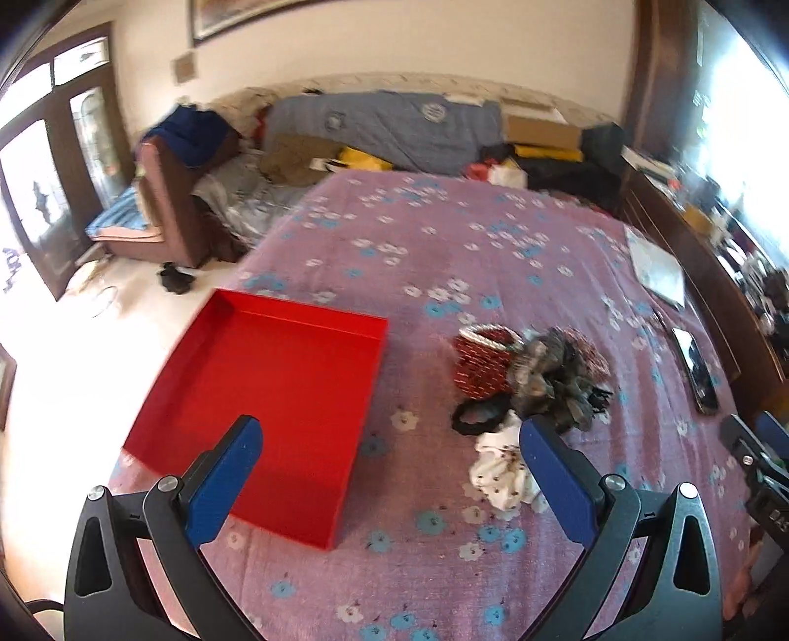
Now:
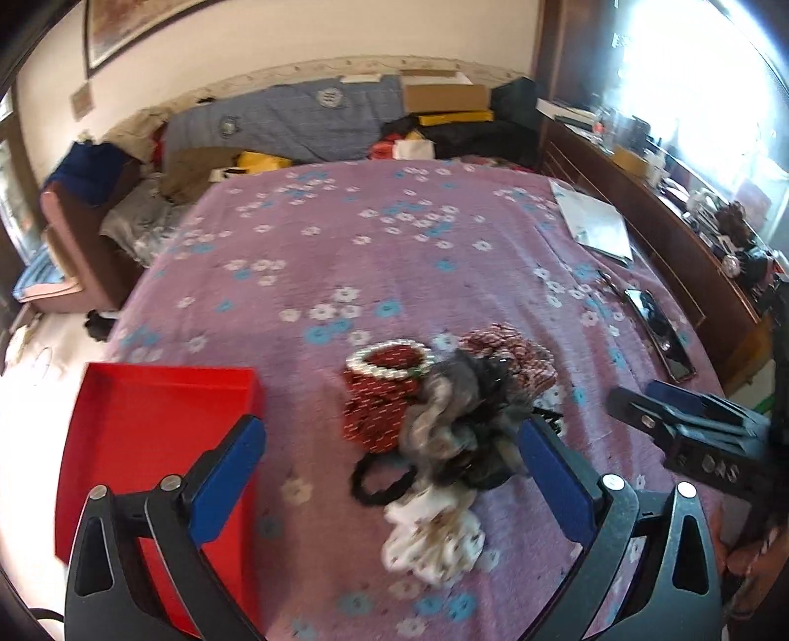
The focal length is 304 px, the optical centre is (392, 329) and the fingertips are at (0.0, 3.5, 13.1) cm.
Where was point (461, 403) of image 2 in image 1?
[550, 361]
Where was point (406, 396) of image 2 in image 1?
[503, 362]
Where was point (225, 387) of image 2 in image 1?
[359, 332]
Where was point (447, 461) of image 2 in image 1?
[536, 400]
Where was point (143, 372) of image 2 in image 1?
[276, 306]
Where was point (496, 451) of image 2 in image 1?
[566, 406]
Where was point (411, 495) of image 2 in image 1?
[502, 426]
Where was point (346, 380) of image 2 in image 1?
[457, 345]
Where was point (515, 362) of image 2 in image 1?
[581, 356]
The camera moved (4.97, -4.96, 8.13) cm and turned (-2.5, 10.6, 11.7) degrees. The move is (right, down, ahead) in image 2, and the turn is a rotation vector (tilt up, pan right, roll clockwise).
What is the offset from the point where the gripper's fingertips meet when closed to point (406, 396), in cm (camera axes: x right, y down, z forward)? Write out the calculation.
Same point in image 1: (503, 362)
Lens distortion: small
Without the rotation = (503, 362) rotated by (2.5, -10.6, -11.7) degrees = (446, 331)
Disparity in y = 331 - 396 = -65 px
Pixels from centre = 331 - 329 = 2 px
Depth = (focal length * move down - pixels from centre * move ahead) / disparity = (304 * (-4.96) - 2 * 8.13) / (-65) = (-1507.84 - 16.26) / (-65) = -1524.1 / (-65) = 23.4 cm
Right of the camera = (x - centre x) * depth / focal length = (406 - 392) * 23.4 / 304 = 1.1 cm
Down from the camera = (y - centre y) * depth / focal length = (396 - 329) * 23.4 / 304 = 5.2 cm
From the fingertips = (right, down, depth) - fingertips = (1.1, 5.2, 23.4) - (0.0, 3.5, 13.1) = (1.1, 1.7, 10.3) cm
Is that point where the fingertips would close? no
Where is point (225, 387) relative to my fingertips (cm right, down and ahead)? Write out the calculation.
Same point in image 1: (359, 332)
Lens distortion: too large to triangulate
Depth ≈ 24.8 cm
Right of the camera ≈ -15.5 cm
Down from the camera ≈ 5.4 cm
From the fingertips = (right, down, depth) - fingertips = (-15.5, 5.4, 24.8) - (0.0, 3.5, 13.1) = (-15.5, 1.9, 11.7) cm
Is that point where the fingertips would close? no
